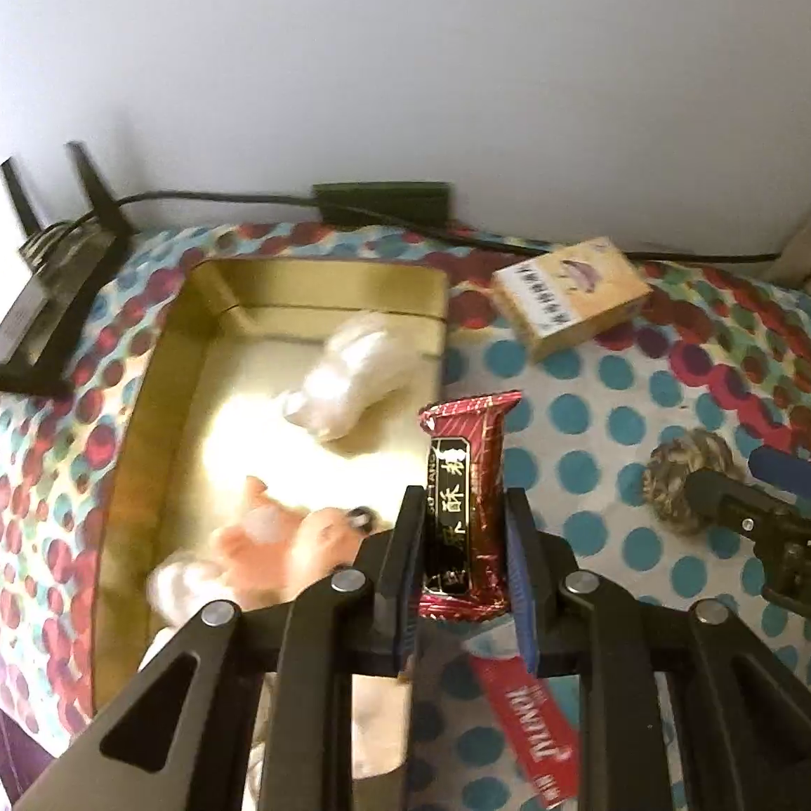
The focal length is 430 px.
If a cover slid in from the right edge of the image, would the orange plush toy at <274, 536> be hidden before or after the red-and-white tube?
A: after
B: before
A

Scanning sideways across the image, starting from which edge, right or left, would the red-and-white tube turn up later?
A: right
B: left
B

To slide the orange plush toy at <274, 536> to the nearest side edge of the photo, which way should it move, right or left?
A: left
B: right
A

